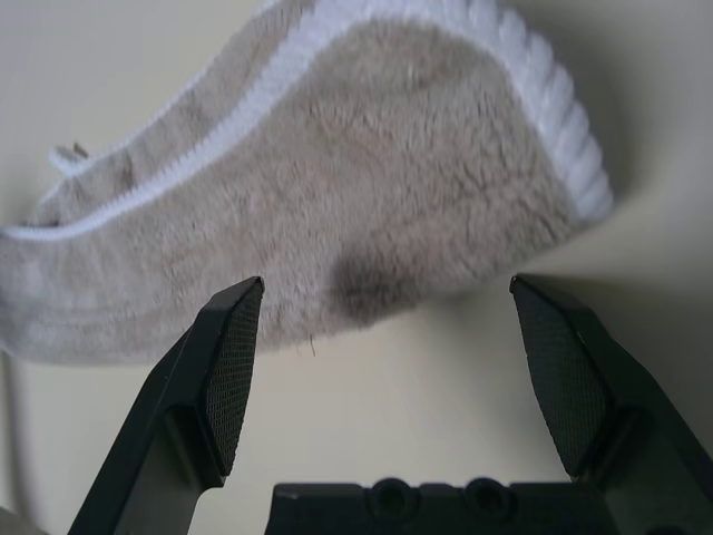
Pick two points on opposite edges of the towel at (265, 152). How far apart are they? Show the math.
Real span ≈ 13.3 cm
Endpoints: (228, 46), (330, 334)
Span in pixels = √((330 − 228)² + (334 − 46)²) = 306 px
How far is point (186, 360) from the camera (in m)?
0.088
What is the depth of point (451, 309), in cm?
15.7
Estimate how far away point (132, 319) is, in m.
0.245
